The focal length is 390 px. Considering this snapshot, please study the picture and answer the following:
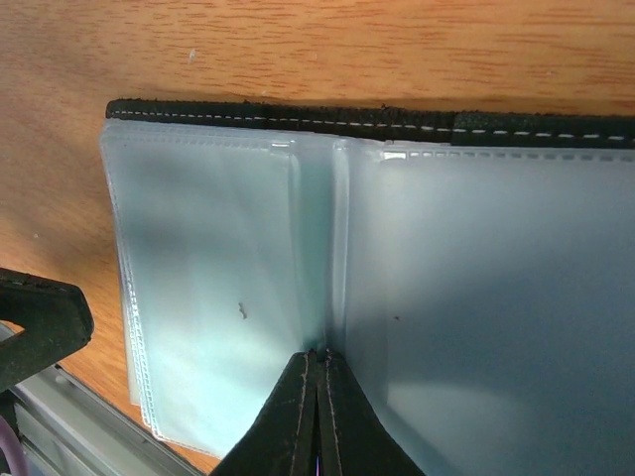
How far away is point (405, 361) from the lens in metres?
0.077

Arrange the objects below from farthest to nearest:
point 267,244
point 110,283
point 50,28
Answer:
point 110,283 > point 50,28 > point 267,244

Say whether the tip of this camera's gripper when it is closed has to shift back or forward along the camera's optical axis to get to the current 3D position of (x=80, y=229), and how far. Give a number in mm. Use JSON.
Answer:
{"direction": "forward", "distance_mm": 47}

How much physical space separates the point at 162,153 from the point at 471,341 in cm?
7.8

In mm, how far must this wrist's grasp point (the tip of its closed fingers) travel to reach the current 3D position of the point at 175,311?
41

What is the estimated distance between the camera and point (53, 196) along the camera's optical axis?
146mm

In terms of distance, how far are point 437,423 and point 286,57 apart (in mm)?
81

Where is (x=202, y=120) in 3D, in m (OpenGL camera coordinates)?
(-0.027, 0.028, -0.094)

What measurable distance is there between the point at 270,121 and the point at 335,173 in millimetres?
22

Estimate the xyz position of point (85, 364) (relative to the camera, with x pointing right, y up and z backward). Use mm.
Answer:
(-101, -57, -170)

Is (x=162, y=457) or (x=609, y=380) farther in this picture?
(x=162, y=457)

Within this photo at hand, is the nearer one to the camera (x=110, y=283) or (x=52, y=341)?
(x=52, y=341)

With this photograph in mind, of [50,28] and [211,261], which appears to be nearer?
[211,261]

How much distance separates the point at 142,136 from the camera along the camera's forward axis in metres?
0.094

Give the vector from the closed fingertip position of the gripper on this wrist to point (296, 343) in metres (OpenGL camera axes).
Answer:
(-0.005, 0.009, 0.005)

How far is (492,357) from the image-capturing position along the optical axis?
0.068 meters

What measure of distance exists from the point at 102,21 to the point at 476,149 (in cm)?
10.7

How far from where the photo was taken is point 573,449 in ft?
0.217

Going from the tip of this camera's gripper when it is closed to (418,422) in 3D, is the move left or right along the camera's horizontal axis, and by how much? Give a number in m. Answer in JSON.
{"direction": "right", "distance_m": 0.020}

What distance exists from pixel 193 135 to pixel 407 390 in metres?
0.071

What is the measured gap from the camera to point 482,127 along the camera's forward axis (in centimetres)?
6.4

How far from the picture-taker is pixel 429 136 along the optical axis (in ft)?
0.227

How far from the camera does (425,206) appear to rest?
0.068 metres

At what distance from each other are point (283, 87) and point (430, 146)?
0.036 m

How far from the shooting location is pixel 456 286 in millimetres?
68

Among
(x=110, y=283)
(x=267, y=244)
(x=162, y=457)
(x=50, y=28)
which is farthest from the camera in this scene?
(x=162, y=457)

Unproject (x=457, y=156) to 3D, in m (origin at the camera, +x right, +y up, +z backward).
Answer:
(0.024, 0.013, -0.064)
